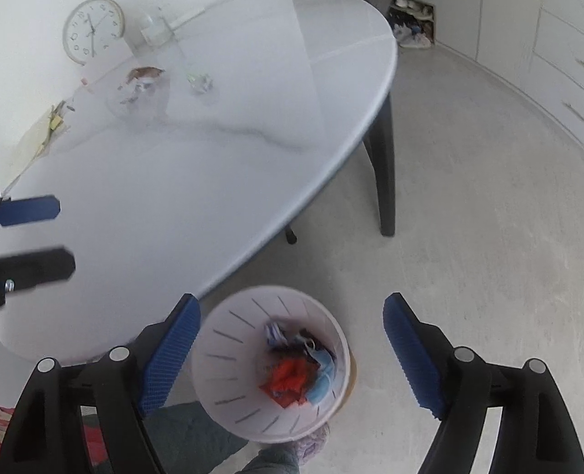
Query: Checking: how far is the surface at 390,80 from my camera right now, in millimetres?
Result: 293 millimetres
Query: Camera-to-surface at 107,398 range, in millimetres?
Result: 50 millimetres
Query: Work out how far the surface at 300,85 is from the camera's viewpoint. Measure in millimetres.
Result: 323 millimetres
Query: Is the surface at 106,109 more remote from the camera than the surface at 125,360? Return a boolean.
Result: True
Query: What's the depth of the surface at 364,30 in this frame, in millimetres?
Result: 373 millimetres
